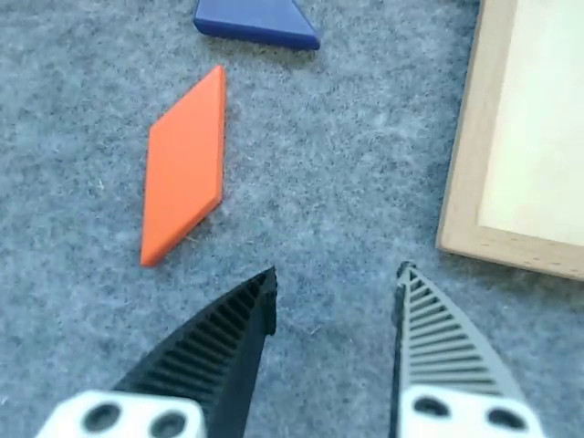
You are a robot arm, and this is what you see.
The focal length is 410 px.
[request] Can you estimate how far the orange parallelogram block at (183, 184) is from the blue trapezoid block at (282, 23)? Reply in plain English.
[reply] A string stretched from the blue trapezoid block at (282, 23) to the orange parallelogram block at (183, 184) would measure 6.5 centimetres.
